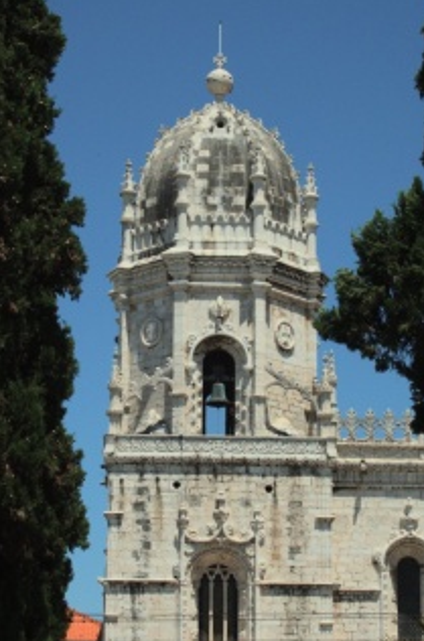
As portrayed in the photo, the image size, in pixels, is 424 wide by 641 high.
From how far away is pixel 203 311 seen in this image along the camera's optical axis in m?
42.8

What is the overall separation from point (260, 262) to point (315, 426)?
4679 mm

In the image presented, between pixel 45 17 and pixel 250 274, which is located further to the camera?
pixel 250 274

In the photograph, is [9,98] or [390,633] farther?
[390,633]

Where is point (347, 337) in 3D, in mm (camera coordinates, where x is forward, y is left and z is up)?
(15423, -1320, -168)

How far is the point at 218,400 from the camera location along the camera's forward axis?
42690 millimetres

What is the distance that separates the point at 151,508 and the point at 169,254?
6.94m

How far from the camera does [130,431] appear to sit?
42.4 m

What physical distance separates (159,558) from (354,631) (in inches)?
215

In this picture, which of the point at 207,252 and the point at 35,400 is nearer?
the point at 35,400

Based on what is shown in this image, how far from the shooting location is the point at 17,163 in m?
15.0

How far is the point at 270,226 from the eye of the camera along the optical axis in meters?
44.1

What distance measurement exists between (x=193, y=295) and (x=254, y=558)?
291 inches

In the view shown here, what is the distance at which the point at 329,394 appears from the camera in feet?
139

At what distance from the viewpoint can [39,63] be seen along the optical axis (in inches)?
634

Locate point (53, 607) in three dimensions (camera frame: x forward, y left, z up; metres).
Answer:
(15.33, 1.53, -2.78)

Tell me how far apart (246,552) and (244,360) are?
5221 millimetres

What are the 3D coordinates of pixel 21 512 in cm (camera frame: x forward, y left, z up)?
(1417, 170, -171)

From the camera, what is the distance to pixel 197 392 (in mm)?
42103

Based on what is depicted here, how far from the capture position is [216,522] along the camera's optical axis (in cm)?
4080

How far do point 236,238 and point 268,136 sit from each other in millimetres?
4108
